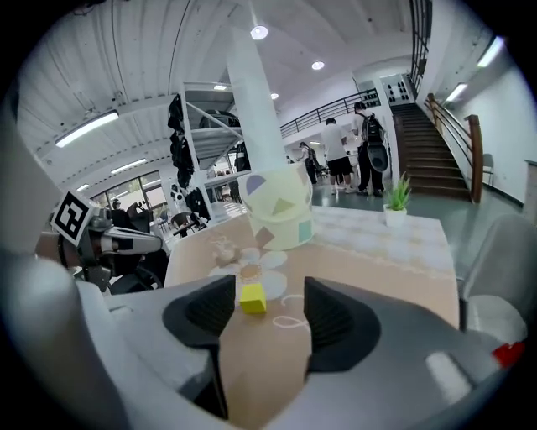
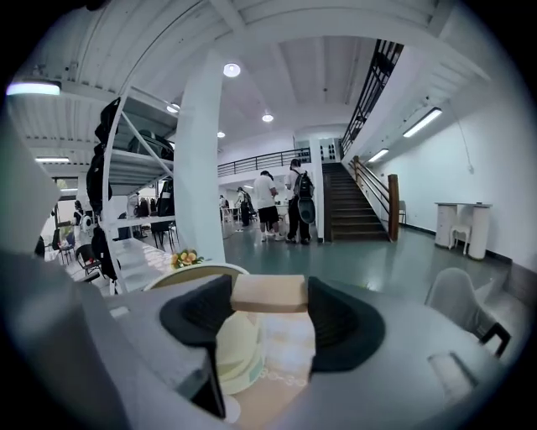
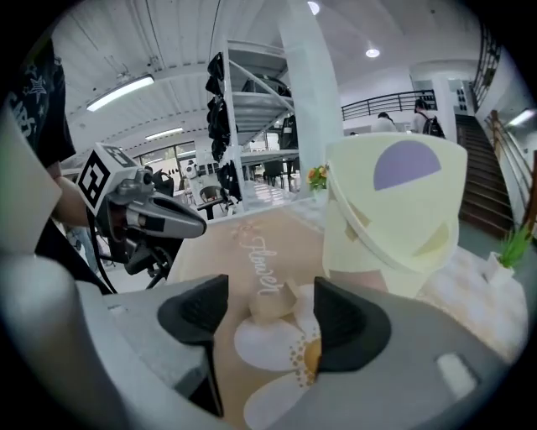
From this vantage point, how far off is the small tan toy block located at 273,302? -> About 5.8 inches
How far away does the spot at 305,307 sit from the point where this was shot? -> About 5.3 inches
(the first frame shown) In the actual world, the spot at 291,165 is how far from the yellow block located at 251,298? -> About 9.6 inches
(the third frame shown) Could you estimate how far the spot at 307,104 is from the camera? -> About 24.3 inches
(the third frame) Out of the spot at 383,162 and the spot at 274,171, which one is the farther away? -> The spot at 274,171
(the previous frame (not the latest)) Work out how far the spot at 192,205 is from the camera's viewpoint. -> About 27.7 inches
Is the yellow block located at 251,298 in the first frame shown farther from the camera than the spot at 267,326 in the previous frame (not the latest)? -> No
